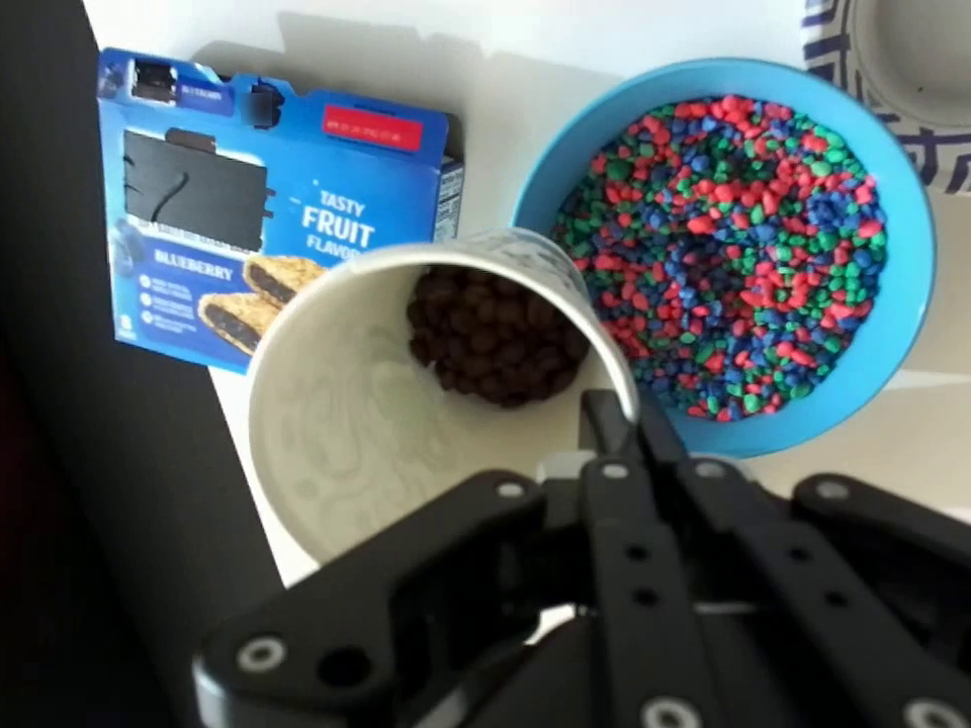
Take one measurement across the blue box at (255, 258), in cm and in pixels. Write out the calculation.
Actual size ~ 16.7 cm
Endpoints: (234, 370), (289, 84)
Size in the image = sqrt((289 - 234)**2 + (370 - 84)**2) = 291 px
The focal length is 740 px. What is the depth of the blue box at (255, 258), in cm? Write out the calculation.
Distance = focal length * actual size / size in the image = 740 * 16.7 / 291 = 42.5 cm
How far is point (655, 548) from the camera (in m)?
0.099
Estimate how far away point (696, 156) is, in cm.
32.9
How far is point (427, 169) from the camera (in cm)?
36.3
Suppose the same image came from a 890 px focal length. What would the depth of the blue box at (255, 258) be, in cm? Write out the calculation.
Distance = focal length * actual size / size in the image = 890 * 16.7 / 291 = 51.1 cm
